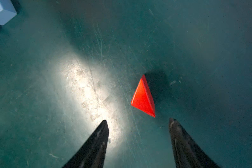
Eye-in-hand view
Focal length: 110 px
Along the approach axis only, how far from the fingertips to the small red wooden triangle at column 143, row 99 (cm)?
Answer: 2.1 centimeters
